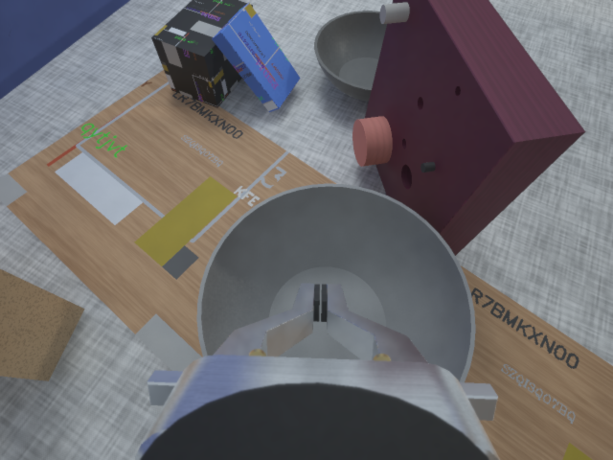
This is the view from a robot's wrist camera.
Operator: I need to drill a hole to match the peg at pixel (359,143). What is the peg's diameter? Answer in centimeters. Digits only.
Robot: 4.0
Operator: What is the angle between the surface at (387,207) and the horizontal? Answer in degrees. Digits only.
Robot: 85
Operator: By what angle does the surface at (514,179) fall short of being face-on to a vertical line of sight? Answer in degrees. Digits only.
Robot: 90
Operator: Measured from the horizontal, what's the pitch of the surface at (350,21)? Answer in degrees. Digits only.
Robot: 68
